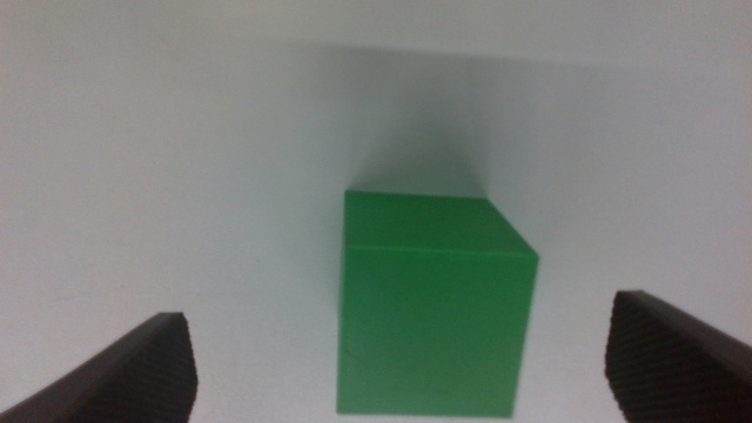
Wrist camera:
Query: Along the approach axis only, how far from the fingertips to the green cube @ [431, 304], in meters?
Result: 0.020 meters in the pointing direction.
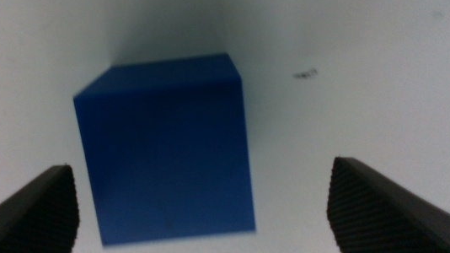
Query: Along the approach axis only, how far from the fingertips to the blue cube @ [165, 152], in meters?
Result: 0.009 meters in the pointing direction.
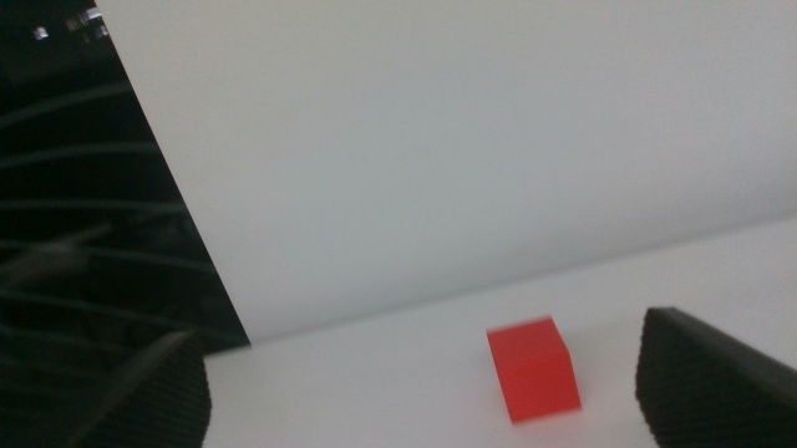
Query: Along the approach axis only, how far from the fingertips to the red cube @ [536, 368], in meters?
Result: 0.215 meters in the pointing direction.
